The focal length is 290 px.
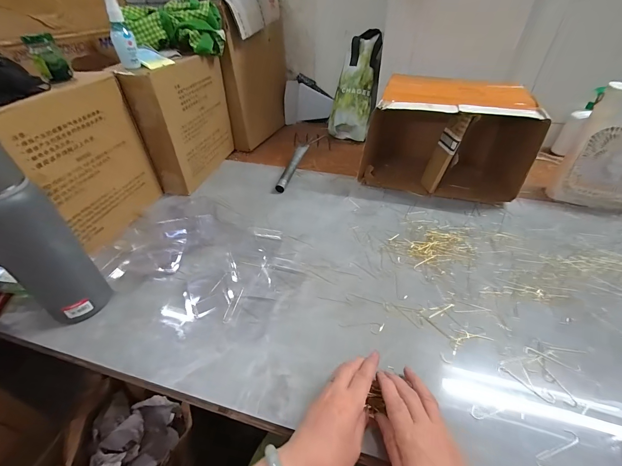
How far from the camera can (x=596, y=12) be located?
795 mm

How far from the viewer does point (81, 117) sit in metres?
0.509

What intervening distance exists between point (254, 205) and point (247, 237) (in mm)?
130

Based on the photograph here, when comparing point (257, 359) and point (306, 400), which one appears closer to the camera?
point (306, 400)

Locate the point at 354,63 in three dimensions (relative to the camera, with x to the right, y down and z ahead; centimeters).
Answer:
(13.8, -53.1, 91.7)

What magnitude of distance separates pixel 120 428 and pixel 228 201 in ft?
1.759

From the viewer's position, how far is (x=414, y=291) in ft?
1.623

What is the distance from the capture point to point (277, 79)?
39.75 inches

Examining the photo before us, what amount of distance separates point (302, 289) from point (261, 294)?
0.229 feet

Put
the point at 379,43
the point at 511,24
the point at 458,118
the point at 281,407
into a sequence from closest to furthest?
the point at 281,407, the point at 458,118, the point at 511,24, the point at 379,43

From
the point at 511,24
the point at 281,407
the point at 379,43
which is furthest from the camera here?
the point at 379,43

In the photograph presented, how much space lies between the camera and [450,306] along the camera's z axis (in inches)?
18.57

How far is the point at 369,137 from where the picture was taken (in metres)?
0.681

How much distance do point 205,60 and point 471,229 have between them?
748 millimetres

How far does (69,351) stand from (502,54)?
116.0cm

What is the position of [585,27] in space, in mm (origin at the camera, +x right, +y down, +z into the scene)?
(770, -576, 820)

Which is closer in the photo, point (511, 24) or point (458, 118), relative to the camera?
point (458, 118)

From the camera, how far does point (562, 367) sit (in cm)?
39.1

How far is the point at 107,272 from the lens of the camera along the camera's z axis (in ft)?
1.711

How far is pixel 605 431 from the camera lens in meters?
0.337

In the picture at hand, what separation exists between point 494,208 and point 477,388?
0.460 meters

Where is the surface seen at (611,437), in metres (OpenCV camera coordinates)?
(0.342, 0.232, 0.333)
